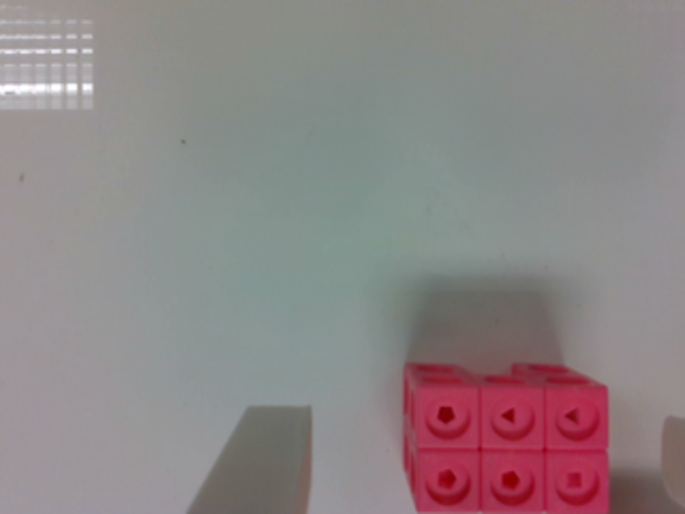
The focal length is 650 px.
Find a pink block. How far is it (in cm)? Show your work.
Position in the image: (576, 474)
Edges: (546, 482), (609, 482)
Span in pixels = 609 - 546 = 63 px
Actual span: about 1.8 cm
Distance from the camera = focal length * actual span / span in pixels = 650 * 1.8 / 63 = 18.6 cm
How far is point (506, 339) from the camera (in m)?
0.239
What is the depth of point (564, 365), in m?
0.239
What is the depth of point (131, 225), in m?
0.238
